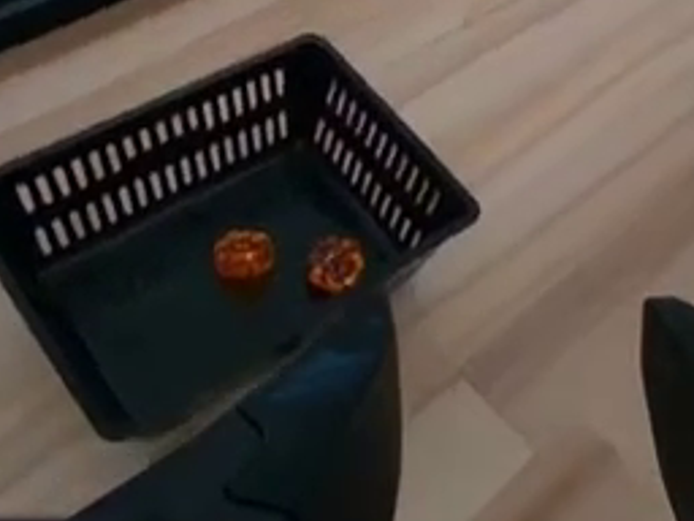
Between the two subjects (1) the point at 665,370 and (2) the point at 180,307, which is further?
(2) the point at 180,307

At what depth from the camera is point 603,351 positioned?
0.369 metres

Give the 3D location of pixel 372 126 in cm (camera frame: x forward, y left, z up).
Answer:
(36.6, -1.1, 5.6)

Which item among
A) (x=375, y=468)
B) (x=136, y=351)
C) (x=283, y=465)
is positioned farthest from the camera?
(x=136, y=351)

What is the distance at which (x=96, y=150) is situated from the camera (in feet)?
1.124

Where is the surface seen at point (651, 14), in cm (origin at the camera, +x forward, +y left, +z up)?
(48.5, -17.7, 14.3)

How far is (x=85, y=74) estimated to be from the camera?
42.2 centimetres

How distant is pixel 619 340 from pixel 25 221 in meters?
0.244

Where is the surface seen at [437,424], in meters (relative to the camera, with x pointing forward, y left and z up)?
(0.347, -0.036, -0.064)

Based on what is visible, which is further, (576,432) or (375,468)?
(576,432)

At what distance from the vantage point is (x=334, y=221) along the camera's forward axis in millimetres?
390

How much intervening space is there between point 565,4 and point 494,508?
290 mm

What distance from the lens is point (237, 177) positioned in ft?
1.298

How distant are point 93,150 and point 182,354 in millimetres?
84

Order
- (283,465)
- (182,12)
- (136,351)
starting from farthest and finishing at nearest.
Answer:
(182,12), (136,351), (283,465)

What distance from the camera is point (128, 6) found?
1.466ft

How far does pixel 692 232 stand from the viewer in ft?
1.332

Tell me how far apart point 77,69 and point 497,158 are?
202 millimetres

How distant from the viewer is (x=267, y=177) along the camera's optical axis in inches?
15.68

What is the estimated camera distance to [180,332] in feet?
1.171

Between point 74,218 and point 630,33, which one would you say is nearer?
point 74,218

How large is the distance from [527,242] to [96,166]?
186 mm

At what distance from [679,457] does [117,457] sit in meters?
0.272
